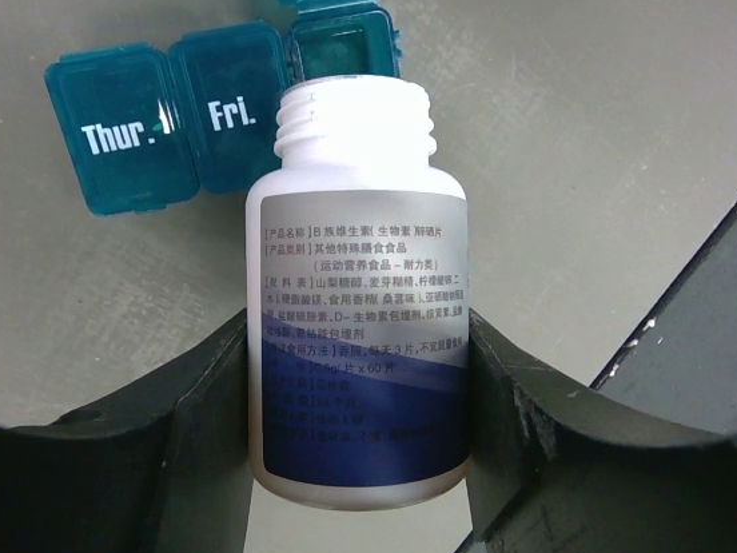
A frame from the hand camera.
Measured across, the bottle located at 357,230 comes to 4.6 centimeters.
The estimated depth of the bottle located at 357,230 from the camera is 9.8 centimeters.
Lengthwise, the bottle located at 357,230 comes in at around 8.4 centimeters.
